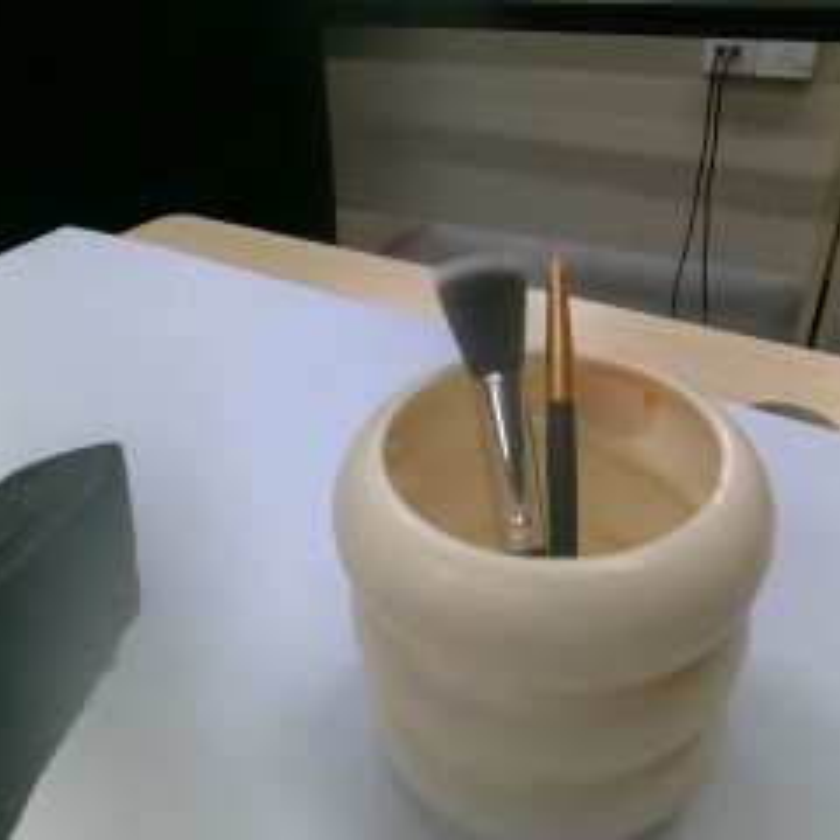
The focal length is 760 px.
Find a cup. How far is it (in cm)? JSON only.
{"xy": [551, 663], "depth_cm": 14.6}
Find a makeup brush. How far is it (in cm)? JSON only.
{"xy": [477, 281], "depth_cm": 19.0}
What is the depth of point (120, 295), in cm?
49.0
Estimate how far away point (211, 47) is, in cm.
110.2
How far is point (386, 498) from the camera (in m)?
0.17
